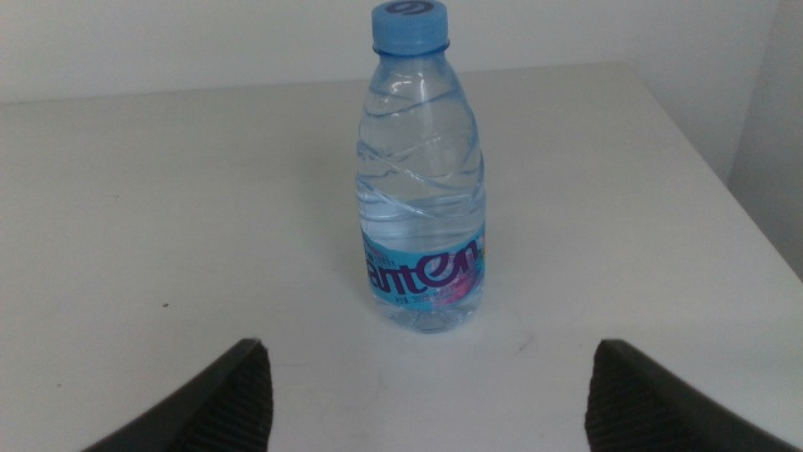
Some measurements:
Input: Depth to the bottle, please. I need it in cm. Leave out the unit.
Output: 25.3
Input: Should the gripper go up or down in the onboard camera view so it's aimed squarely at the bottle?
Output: up
